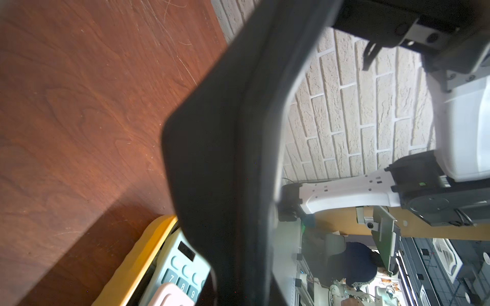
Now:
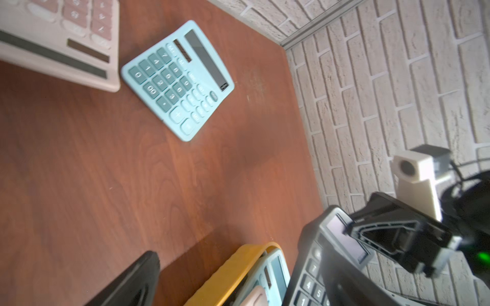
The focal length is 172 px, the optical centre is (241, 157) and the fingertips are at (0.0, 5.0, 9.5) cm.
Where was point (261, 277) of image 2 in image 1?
[173, 263]
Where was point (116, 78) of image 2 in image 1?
out of view
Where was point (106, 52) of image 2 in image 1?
out of view
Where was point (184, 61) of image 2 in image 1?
out of view
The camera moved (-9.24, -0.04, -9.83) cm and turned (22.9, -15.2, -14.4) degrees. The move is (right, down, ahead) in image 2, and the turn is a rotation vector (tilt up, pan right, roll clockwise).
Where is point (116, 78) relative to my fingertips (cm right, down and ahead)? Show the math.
In image 1: out of view, so can't triangulate
Depth by eye ≈ 18.4 cm
Right of the camera ≈ -13.4 cm
Down from the camera ≈ -8.0 cm
Offset = (right, down, depth) - fingertips = (-13.4, -8.0, 18.4) - (0.0, 5.0, 9.5) = (-13.4, -13.0, 8.9) cm
Would closing now pinch that exact spot? no
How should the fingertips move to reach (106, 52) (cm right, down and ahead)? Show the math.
In image 1: out of view, so can't triangulate
Depth by eye ≈ 19.0 cm
Right of the camera ≈ -14.9 cm
Down from the camera ≈ -11.0 cm
Offset = (right, down, depth) - fingertips = (-14.9, -11.0, 19.0) - (0.0, 5.0, 9.5) = (-14.9, -16.0, 9.5) cm
Would closing now pinch that exact spot? no
